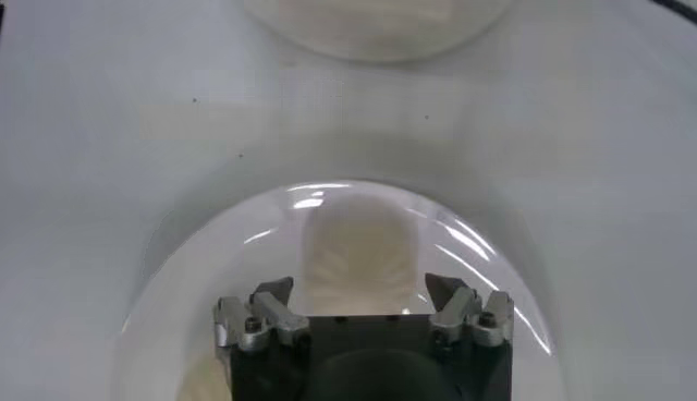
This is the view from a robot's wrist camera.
Tell me how far into the scene the plate near <163, 294> sits, measured from the camera. Measure in centimeters.
25.2 centimeters
which of pixel <367, 369> and pixel <676, 162> does the camera see from farther away
pixel <676, 162>
What's the distance to pixel <530, 368> from the camera position (centimeters)?
26.1 centimeters
Guess how far the baozi near <359, 245> is from the lens. Measure in centimeters.
27.1 centimeters
Please report the distance between the lens and pixel <54, 282>. Measure in centimeters.
27.3 centimeters
Estimate how far from the lens pixel <36, 77> is. Measure in centimeters.
29.1 centimeters
